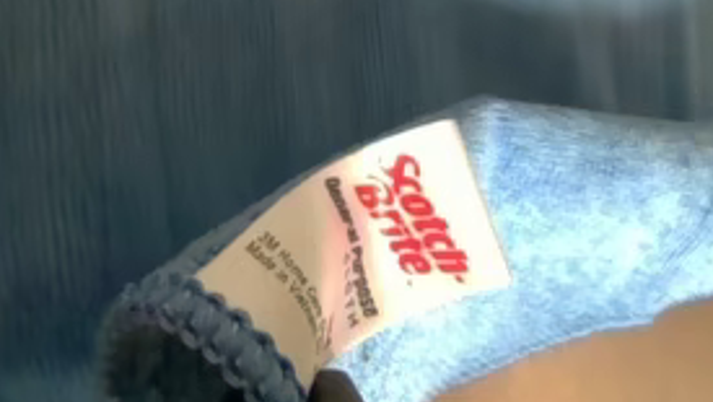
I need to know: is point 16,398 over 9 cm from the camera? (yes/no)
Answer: yes
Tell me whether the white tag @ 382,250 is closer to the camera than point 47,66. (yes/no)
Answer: yes
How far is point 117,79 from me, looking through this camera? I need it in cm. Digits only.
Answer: 15.4
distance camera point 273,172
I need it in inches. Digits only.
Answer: 7.2
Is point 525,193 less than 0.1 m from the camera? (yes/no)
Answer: no
